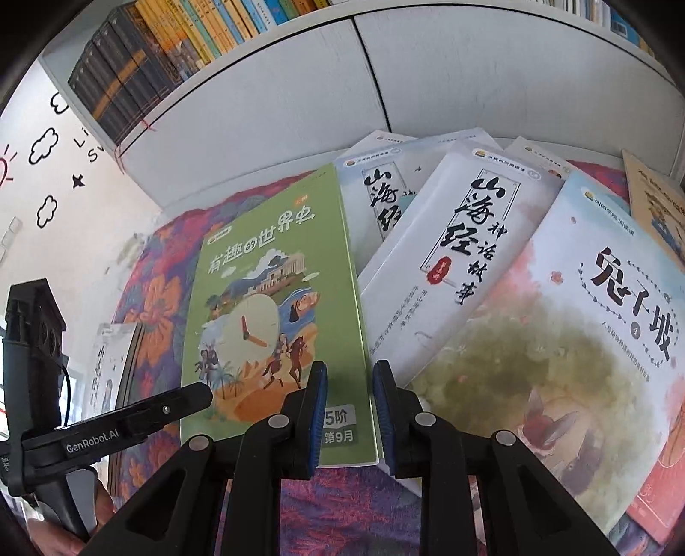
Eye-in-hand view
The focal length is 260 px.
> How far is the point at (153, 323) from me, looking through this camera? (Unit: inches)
I'd estimate 9.6 in.
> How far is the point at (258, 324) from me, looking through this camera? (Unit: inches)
I'd estimate 6.5 in.
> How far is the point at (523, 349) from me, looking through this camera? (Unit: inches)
I'd estimate 4.1 in.
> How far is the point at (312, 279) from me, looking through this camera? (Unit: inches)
I'd estimate 6.3 in.
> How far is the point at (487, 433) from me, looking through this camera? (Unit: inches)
I'd estimate 3.7 in.
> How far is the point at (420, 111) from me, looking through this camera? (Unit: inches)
I'd estimate 9.4 in.
